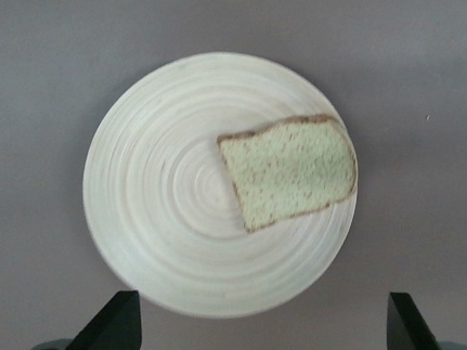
the plate at x=157, y=198 L-R distance from jaws:
14.1 centimeters left.
jaw tips to the plate at x=157, y=198 forward along the gripper's pointing direction:
31.0 centimeters.
